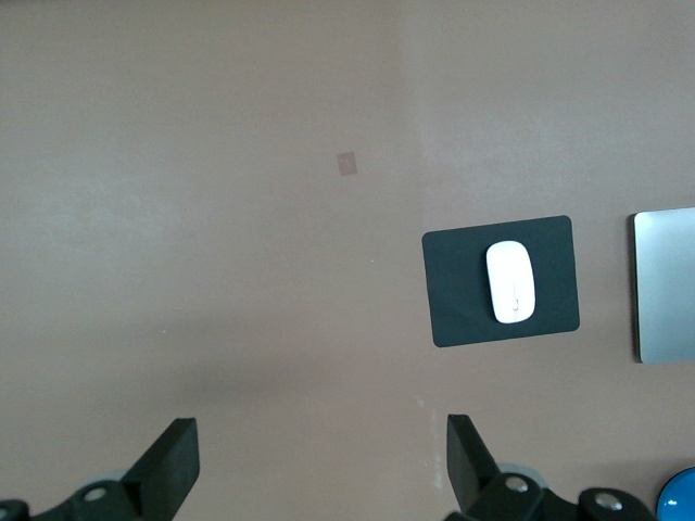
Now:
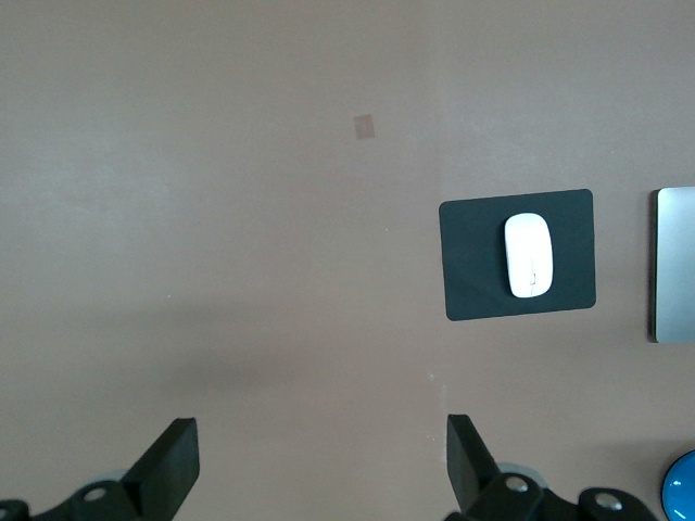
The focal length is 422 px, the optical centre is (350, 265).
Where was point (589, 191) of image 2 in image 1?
[567, 217]
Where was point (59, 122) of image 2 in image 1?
[57, 168]
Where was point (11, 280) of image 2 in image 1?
[13, 320]
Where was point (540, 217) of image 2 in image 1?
[520, 244]
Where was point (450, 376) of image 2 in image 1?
[439, 401]
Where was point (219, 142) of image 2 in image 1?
[209, 183]
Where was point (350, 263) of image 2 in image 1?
[337, 294]
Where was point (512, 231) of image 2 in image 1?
[493, 259]
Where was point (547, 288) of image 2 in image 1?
[531, 313]
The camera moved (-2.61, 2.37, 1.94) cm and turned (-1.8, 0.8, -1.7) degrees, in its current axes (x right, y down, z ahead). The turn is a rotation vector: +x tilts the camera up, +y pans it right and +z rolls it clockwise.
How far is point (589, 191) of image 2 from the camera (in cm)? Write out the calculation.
In image 1: (567, 217)
Lens distortion: small
Corrected for the turn = (567, 217) rotated by (1.8, -0.8, 1.7) degrees = (562, 210)
Disparity in x = 562 - 589 = -27 px
Pixels from centre = 562 - 350 = 212 px
Depth = (focal length · move right - pixels from centre · move ahead) / disparity = (422 · (-2.61) - 212 · 1.94) / (-27) = (-1101.42 - 411.28) / (-27) = -1512.7 / (-27) = 56.0 cm
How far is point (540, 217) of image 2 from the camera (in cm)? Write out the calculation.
In image 1: (520, 244)
Lens distortion: small
Corrected for the turn = (520, 244) rotated by (1.8, -0.8, 1.7) degrees = (514, 236)
Disparity in x = 514 - 540 = -26 px
Pixels from centre = 514 - 350 = 164 px
Depth = (focal length · move right - pixels from centre · move ahead) / disparity = (422 · (-2.61) - 164 · 1.94) / (-26) = (-1101.42 - 318.16) / (-26) = -1419.58 / (-26) = 54.6 cm
